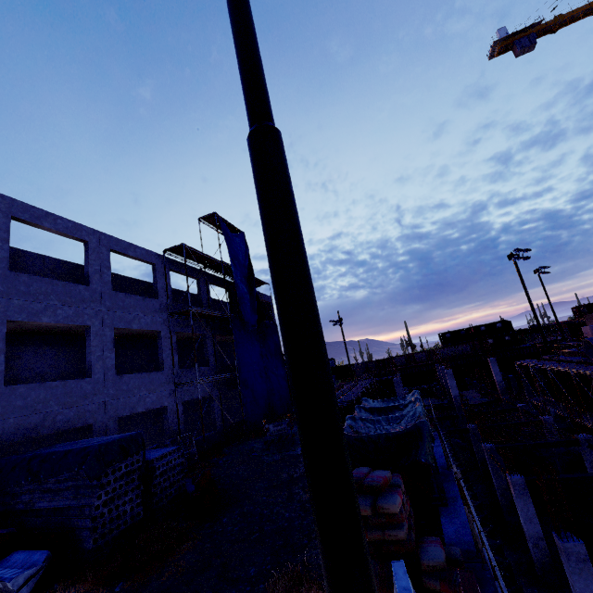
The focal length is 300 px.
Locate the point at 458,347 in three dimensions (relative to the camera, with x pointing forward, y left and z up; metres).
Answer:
(56.94, -31.05, -9.88)

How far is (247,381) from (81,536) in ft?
43.7

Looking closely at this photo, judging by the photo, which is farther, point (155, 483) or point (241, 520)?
point (155, 483)

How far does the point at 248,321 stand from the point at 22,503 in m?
14.6

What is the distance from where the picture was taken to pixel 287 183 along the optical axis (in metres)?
2.59

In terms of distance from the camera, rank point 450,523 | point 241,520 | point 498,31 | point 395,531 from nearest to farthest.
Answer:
point 395,531, point 450,523, point 241,520, point 498,31

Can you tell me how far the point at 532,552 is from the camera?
13523 millimetres

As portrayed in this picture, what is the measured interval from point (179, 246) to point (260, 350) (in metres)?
10.0

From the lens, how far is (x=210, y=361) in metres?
19.9

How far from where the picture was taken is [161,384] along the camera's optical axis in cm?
1559

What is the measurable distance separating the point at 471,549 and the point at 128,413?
13.5 meters

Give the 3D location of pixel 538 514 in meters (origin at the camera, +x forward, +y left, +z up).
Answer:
(19.12, -15.63, -14.07)

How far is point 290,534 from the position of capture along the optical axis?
268 inches

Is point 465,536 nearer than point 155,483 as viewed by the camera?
Yes

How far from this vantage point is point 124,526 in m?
7.82

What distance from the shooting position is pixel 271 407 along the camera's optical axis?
74.0 feet

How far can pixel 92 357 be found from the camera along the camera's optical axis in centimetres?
1254

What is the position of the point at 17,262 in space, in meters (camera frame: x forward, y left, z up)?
(14.37, 13.54, 1.64)

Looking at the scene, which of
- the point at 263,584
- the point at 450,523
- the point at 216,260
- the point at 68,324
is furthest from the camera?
the point at 216,260

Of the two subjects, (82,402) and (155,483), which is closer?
(155,483)

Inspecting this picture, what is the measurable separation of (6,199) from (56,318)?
4.71 metres

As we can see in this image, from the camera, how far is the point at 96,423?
12.0 metres

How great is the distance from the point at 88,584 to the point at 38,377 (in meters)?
11.2
